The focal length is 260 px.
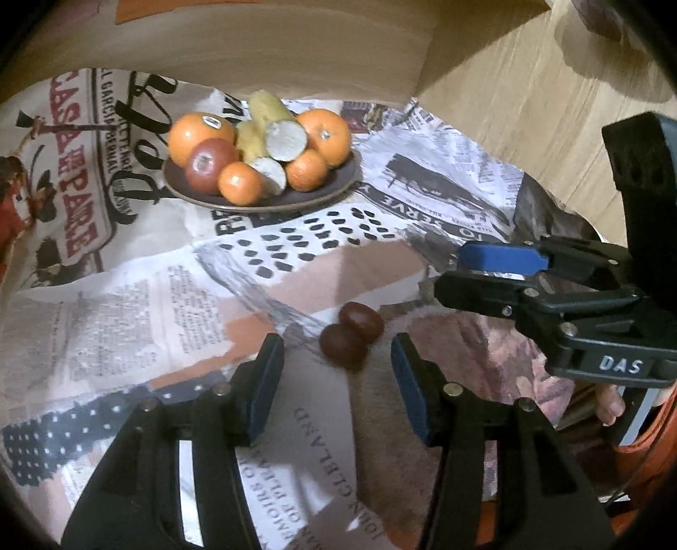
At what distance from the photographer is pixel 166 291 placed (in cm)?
13.7

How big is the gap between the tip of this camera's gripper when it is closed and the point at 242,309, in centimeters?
5.7

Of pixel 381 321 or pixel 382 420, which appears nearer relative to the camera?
pixel 382 420

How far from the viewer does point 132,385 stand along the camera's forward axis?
9.1 centimetres

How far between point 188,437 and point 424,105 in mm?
552

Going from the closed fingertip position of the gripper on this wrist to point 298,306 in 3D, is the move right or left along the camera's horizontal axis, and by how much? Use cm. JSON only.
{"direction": "left", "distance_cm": 2.3}

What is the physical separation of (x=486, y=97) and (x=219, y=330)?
1.498ft

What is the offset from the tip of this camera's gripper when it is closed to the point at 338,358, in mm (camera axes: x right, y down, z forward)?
(0, 7, -9)

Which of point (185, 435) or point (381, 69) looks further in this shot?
point (381, 69)

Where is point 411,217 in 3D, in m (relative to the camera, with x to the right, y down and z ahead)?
(0.070, -0.053, 0.237)

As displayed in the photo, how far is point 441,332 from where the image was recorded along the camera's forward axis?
0.151m

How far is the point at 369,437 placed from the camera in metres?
0.104

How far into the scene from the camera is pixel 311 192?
21.8 cm

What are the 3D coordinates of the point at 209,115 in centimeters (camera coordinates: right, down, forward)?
(-12.0, -14.7, 18.7)

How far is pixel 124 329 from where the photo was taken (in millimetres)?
111

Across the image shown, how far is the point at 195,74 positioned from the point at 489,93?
1.436 ft

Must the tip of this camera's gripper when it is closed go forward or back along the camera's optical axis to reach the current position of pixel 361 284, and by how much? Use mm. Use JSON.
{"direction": "forward", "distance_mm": 37}

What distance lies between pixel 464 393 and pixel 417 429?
0.065 ft

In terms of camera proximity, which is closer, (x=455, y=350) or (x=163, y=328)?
(x=163, y=328)

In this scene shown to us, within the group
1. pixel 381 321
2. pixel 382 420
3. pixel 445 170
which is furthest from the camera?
pixel 445 170

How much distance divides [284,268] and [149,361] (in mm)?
102

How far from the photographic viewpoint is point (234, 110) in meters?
0.291

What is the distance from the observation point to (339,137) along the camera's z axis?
219mm

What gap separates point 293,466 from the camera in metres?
0.088

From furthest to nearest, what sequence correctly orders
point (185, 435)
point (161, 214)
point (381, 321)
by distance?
point (161, 214), point (381, 321), point (185, 435)

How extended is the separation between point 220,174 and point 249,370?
138mm

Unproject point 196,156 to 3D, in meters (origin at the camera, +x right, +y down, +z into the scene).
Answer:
(-0.109, -0.089, 0.163)
